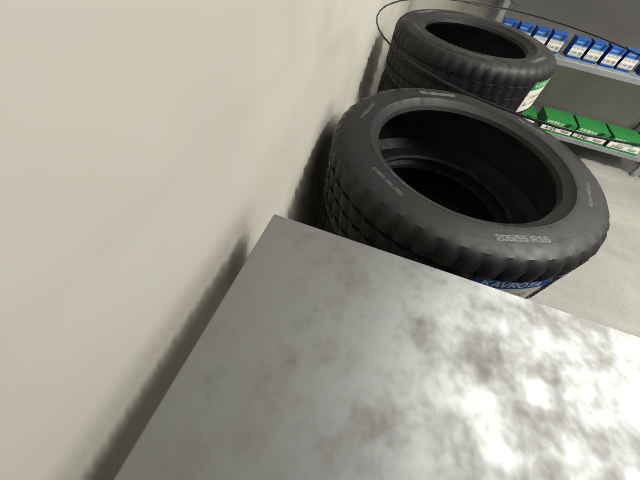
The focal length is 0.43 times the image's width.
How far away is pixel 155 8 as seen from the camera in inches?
6.92

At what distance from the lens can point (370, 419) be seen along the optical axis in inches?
10.93

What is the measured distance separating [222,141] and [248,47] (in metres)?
0.095

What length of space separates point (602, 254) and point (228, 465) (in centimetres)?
225.4

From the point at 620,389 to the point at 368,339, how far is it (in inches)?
11.39

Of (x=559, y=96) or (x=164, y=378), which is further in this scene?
(x=559, y=96)

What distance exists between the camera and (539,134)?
0.755 m

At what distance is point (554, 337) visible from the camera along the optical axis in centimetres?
35.6

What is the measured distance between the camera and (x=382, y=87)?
1.159 m

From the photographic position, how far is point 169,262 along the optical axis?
0.913 feet

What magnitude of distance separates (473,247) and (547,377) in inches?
8.58

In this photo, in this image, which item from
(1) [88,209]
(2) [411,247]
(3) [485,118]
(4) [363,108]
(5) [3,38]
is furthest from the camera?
(3) [485,118]

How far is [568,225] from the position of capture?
54.9cm

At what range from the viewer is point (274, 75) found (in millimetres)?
366

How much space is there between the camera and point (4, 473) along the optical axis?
7.12 inches

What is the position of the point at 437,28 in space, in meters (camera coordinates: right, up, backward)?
(0.511, 0.919, -1.262)

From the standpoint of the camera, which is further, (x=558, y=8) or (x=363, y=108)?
(x=558, y=8)

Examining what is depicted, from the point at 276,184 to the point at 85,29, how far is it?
380 millimetres

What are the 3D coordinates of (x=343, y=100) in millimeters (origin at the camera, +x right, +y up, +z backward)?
(72, 428, -892)

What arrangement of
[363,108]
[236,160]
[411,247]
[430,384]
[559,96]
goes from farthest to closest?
[559,96]
[363,108]
[411,247]
[236,160]
[430,384]

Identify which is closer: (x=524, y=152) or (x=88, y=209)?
(x=88, y=209)

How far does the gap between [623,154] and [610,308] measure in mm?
1456

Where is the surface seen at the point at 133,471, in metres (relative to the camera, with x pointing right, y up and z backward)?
(-0.150, -0.187, -0.234)
